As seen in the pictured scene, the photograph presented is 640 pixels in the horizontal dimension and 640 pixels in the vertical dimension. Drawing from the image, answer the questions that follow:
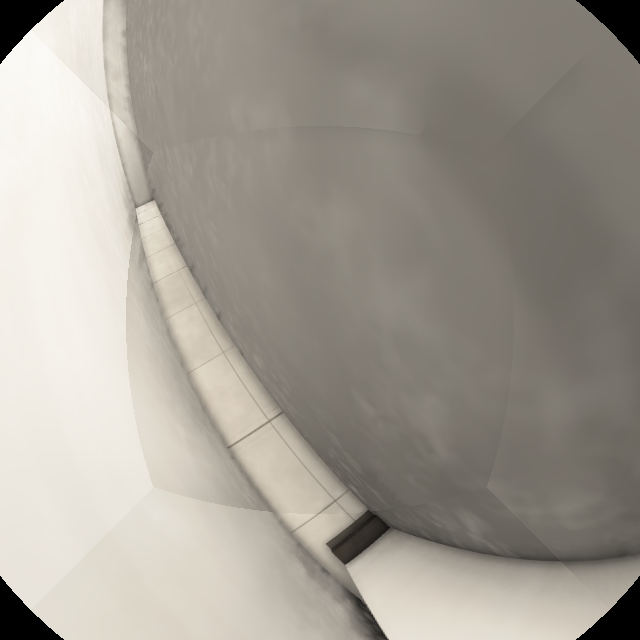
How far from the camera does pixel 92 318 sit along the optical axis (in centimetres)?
20.2

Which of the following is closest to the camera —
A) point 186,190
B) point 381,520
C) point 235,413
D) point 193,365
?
point 186,190

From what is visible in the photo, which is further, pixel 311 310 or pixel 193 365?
pixel 193 365

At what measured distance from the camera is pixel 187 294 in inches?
39.00

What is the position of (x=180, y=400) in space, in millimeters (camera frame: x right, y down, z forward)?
(-296, 171, 448)

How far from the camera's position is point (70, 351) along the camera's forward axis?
0.426 feet

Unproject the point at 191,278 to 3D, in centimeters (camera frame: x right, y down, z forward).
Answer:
(-61.3, -19.8, 105.8)

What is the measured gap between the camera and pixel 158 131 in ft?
1.35

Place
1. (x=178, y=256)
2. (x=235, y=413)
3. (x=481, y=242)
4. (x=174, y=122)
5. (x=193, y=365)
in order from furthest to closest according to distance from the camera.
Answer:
1. (x=178, y=256)
2. (x=193, y=365)
3. (x=235, y=413)
4. (x=174, y=122)
5. (x=481, y=242)

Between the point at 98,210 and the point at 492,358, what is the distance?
69.2 centimetres

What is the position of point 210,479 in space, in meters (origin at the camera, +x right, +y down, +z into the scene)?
(-0.168, 0.245, 0.299)

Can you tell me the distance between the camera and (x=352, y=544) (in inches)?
16.54

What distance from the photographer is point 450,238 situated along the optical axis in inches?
2.99

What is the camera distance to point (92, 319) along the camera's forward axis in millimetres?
201

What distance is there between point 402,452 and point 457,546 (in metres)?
0.22

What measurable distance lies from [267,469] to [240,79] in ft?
2.47

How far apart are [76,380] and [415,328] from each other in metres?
0.24

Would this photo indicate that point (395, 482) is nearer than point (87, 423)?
No

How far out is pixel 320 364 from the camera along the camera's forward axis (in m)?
0.24

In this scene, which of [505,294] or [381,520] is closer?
[505,294]

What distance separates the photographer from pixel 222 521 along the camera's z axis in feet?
0.71

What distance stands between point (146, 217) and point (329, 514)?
2216 millimetres

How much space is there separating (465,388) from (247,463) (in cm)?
66.8
